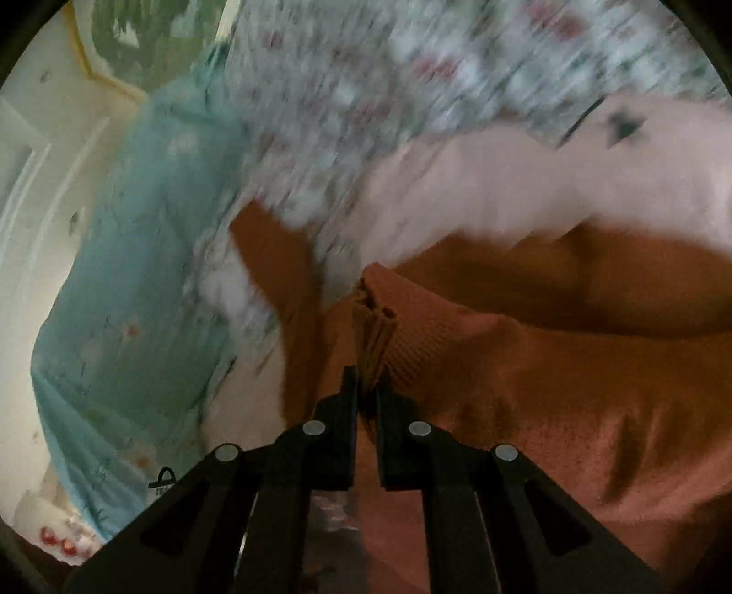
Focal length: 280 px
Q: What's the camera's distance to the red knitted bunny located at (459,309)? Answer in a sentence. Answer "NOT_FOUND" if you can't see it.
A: NOT_FOUND
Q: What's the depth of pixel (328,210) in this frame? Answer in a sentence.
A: Pixel (328,210) sits about 43.5 cm away.
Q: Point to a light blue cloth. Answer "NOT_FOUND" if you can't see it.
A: (123,283)
